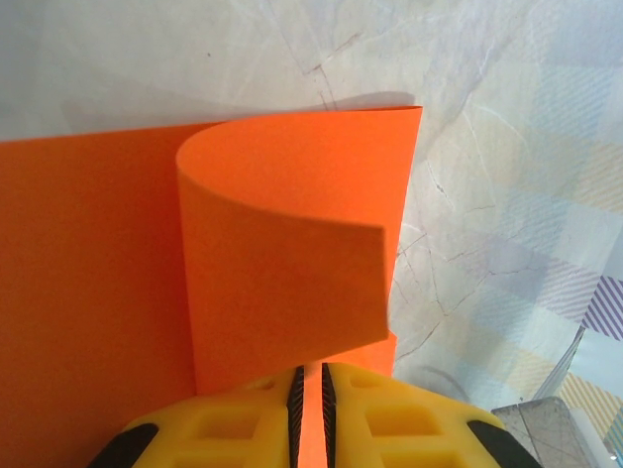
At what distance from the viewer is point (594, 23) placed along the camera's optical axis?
15.4 cm

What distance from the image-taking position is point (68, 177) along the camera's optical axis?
0.045 meters

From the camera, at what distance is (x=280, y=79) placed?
0.062 metres

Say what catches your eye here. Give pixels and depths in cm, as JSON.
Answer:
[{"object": "sheet", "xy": [94, 292], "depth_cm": 5.2}]

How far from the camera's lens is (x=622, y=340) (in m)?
0.551

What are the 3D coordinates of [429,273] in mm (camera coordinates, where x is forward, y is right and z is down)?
(126, 38, 13)

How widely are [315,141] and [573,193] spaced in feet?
0.734

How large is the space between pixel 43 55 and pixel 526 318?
0.289 metres

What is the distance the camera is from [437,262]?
5.03 inches

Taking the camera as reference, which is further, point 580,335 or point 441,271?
point 580,335

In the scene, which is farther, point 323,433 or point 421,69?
point 323,433

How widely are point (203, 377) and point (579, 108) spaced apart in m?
0.199

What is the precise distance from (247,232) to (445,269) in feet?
0.298

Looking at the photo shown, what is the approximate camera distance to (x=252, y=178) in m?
0.063

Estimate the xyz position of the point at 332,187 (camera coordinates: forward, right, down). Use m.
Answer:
(0.076, 0.004, -0.009)

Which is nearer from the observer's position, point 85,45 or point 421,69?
point 85,45

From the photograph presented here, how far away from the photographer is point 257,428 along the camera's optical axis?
0.201 feet

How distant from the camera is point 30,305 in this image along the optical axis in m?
0.047
